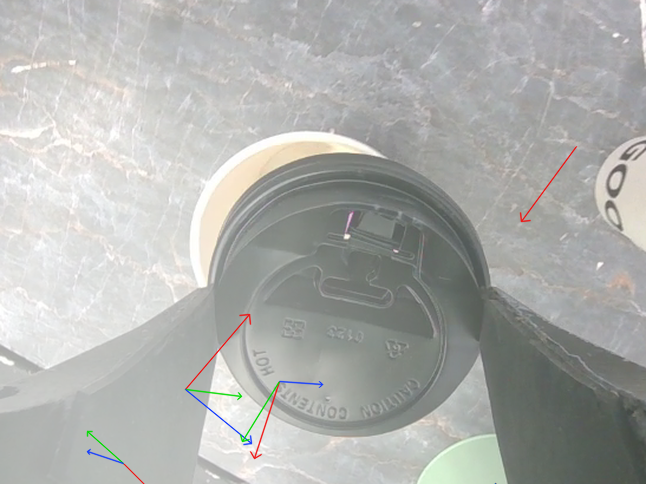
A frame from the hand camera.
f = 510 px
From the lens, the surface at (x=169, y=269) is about 12.2 inches away.
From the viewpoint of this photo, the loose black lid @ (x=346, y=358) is 5.9 inches away.
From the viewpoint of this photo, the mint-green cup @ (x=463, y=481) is 13.0 inches away.
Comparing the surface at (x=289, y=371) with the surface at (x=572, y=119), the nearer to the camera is the surface at (x=289, y=371).
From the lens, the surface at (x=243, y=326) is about 5.9 inches away.
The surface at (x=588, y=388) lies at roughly 3.0 inches from the camera.
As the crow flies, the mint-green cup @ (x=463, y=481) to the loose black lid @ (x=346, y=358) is 9.2 inches.
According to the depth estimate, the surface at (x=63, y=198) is 11.7 inches from the camera.
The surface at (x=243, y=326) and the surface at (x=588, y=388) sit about 3.8 inches from each other.
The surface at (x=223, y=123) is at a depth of 11.3 inches.
